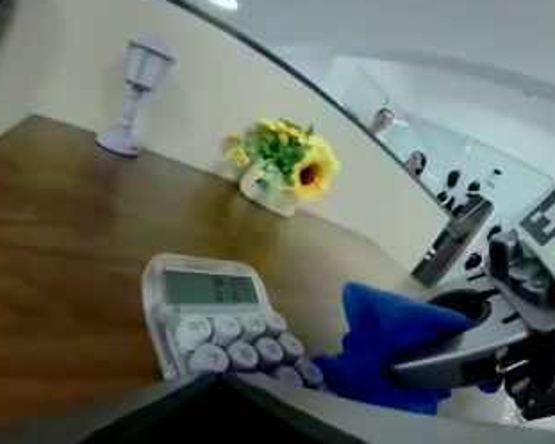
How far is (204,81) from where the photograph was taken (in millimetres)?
457

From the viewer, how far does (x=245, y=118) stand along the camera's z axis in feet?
1.750

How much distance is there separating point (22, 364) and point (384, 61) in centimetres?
337.0

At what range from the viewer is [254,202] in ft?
1.728

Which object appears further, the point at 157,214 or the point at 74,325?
the point at 157,214

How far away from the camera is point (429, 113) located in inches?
157.16

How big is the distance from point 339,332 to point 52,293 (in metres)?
0.261

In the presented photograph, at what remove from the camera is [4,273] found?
4.00 inches

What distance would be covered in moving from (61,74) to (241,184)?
1.263ft

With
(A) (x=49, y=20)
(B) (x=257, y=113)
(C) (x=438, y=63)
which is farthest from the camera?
(C) (x=438, y=63)

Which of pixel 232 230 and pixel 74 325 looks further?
pixel 232 230

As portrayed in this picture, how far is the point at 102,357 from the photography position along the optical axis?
106mm

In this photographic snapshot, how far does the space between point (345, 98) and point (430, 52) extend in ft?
5.514

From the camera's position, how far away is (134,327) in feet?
0.443

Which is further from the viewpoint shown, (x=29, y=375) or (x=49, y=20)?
(x=49, y=20)

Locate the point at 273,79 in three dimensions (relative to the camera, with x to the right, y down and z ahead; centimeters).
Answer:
(0.1, -29.1, 52.6)

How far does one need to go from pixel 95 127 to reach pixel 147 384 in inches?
17.82

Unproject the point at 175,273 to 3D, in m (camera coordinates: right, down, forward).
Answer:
(-0.063, 0.032, 0.157)

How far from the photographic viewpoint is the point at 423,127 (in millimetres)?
4253

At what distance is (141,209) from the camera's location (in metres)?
0.258

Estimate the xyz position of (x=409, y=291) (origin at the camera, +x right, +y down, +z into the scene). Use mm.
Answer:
(326, 163, 638)

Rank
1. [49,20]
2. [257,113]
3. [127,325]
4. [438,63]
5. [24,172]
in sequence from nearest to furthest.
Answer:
[127,325]
[24,172]
[49,20]
[257,113]
[438,63]

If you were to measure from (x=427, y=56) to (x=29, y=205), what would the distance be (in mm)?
2932
